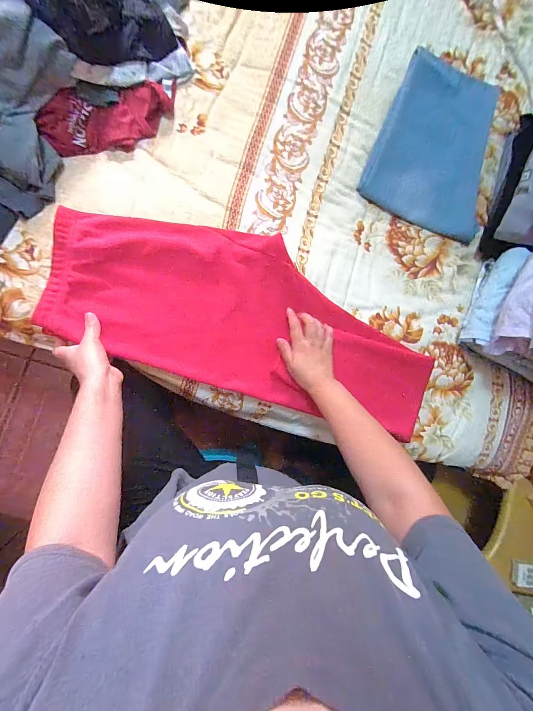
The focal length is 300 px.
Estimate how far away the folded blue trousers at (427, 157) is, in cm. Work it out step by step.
Edge pixels: (470, 75), (407, 223)
Actual size ≈ 32.3 cm
Size in the image = sqrt((470 - 407)^2 + (223 - 75)^2) = 161 px
Depth = focal length * actual size / size in the image = 300 * 32.3 / 161 = 60.2 cm
